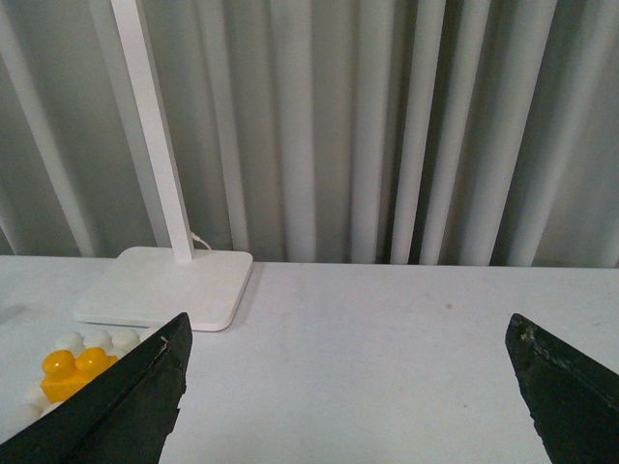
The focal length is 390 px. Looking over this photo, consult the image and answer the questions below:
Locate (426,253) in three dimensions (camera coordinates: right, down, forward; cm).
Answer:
(18.4, 2.7, 61.1)

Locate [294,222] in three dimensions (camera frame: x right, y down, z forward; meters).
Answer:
(-0.025, -0.022, 0.618)

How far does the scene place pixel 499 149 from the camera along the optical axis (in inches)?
19.67

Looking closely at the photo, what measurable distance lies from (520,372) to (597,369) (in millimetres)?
19

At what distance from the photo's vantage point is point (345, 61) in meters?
0.51

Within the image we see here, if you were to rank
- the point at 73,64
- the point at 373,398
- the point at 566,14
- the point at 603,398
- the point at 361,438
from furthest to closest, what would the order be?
the point at 73,64, the point at 566,14, the point at 373,398, the point at 361,438, the point at 603,398

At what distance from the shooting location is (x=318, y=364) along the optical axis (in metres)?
0.43

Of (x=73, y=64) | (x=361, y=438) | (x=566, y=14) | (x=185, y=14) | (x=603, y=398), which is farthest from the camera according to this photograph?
(x=73, y=64)

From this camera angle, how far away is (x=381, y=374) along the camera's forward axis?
0.42m

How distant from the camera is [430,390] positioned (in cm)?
39.9

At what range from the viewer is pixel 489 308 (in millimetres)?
510

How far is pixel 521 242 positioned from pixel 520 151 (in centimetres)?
13.8

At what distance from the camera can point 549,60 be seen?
0.48 metres

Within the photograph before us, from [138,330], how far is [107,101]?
340mm

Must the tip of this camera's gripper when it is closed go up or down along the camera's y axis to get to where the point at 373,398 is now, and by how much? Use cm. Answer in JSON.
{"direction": "down", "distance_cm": 14.3}

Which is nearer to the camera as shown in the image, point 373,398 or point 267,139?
point 373,398

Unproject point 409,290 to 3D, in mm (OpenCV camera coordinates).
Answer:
(142, 77, 548)

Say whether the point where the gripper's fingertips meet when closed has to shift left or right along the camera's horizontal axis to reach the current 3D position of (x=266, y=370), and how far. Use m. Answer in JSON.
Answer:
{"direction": "left", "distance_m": 0.056}

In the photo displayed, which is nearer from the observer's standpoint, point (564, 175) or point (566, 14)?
point (566, 14)

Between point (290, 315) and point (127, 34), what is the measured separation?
1.225ft

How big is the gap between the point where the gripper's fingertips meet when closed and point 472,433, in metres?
0.33

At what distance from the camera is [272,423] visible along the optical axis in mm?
369

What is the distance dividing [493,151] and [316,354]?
13.70 inches

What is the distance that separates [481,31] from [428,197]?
22.8cm

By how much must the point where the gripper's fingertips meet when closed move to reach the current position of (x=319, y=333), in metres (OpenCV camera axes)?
(0.004, 0.096, 0.374)

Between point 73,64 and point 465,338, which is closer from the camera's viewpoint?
point 465,338

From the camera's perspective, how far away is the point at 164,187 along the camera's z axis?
51.1cm
